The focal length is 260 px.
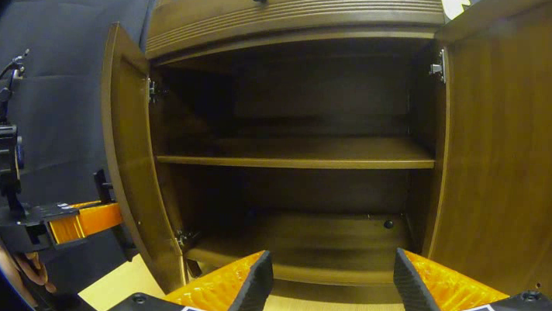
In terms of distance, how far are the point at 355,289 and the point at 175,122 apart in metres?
0.620

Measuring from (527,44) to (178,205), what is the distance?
676 millimetres

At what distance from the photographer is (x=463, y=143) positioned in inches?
8.95

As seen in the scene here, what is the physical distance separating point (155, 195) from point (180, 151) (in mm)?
125

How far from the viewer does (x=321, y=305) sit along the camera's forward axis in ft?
1.515

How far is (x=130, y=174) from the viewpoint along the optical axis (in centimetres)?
42.1

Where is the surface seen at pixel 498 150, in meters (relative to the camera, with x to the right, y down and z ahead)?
(0.192, -0.005, 0.154)

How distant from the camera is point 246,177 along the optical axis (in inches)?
32.44

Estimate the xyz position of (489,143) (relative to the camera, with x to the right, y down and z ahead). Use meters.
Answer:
(0.197, -0.012, 0.168)

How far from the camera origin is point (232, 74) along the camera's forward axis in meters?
0.739

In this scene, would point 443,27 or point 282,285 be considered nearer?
point 443,27

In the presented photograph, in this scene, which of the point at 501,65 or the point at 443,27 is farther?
the point at 443,27

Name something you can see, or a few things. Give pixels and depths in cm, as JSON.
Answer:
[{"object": "brown shoe cabinet", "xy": [292, 5], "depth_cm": 32.5}]

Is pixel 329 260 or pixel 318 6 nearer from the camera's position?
pixel 318 6

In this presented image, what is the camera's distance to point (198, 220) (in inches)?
25.08

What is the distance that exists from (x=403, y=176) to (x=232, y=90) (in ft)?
1.971

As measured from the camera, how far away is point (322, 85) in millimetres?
661

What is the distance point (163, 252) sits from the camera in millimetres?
483
